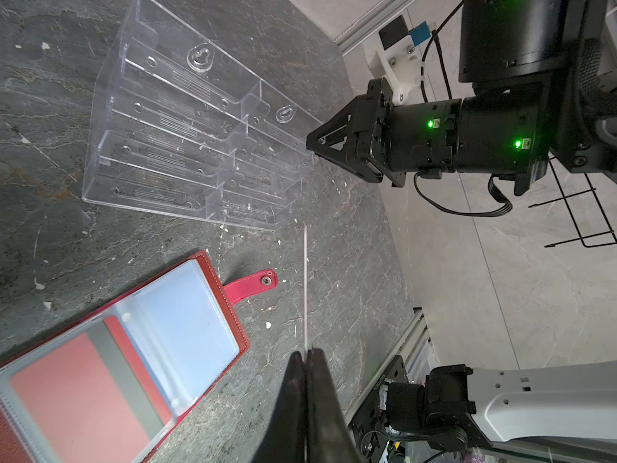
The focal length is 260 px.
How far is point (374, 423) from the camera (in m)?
0.383
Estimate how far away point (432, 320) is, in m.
0.685
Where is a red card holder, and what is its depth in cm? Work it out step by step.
Location: (131, 412)
Edges: (94, 311), (166, 436)
Size in the image = sqrt((166 - 94)^2 + (436 - 311)^2) = 144 px
Real size: about 10.0 cm
Distance = focal length * real size / size in the image = 260 * 10.0 / 144 = 18.1 cm
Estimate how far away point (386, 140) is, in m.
0.234
